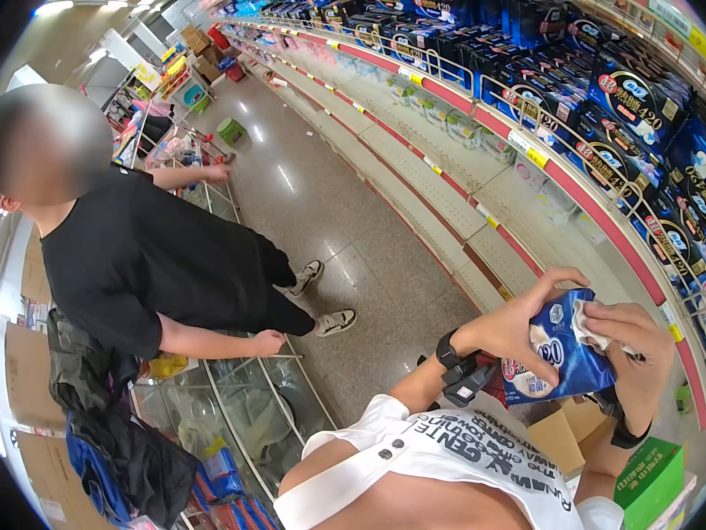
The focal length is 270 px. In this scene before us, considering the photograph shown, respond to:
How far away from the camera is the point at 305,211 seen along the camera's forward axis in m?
1.891

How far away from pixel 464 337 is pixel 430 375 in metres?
0.081

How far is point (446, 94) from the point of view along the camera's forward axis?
421 mm

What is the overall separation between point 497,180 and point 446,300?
0.851 metres

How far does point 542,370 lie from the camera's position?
0.185 metres

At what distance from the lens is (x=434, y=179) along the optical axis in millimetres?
1039

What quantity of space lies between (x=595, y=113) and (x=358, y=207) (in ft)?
5.267

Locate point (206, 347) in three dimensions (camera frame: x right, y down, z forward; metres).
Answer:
(-0.372, 0.207, 0.590)

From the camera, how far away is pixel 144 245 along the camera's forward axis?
44.6 centimetres

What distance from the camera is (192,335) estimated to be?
0.565m

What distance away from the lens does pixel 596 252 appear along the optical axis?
49.0cm

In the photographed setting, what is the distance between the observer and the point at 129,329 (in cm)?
43.8

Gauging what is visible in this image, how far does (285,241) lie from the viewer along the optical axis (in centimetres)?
180.1

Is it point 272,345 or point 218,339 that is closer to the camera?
point 218,339

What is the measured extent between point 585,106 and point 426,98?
0.588 meters

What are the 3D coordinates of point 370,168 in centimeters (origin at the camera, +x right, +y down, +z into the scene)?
(10.3, -57.1, 153.4)

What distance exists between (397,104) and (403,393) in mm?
917

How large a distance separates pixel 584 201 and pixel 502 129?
0.585ft

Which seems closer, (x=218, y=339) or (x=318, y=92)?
(x=218, y=339)

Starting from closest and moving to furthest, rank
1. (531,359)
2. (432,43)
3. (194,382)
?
1. (531,359)
2. (432,43)
3. (194,382)

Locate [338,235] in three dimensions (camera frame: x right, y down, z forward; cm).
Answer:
(-9.5, -19.1, 174.7)

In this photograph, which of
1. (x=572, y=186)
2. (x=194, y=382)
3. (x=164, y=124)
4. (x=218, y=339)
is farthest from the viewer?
(x=164, y=124)
